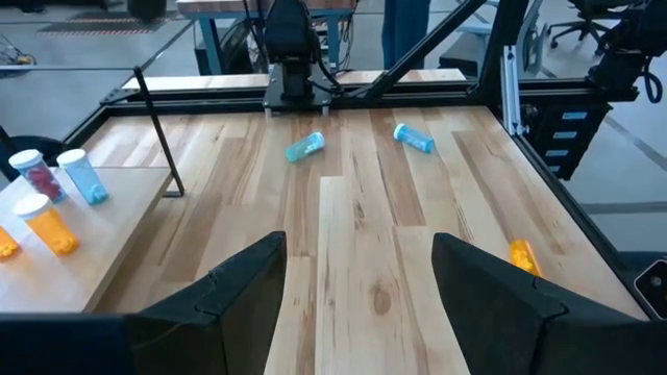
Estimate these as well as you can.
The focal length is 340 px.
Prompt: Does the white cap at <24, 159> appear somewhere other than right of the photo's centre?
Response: yes

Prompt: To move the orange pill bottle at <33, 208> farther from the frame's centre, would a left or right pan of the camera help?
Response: right

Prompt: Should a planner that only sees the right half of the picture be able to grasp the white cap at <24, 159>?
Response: no

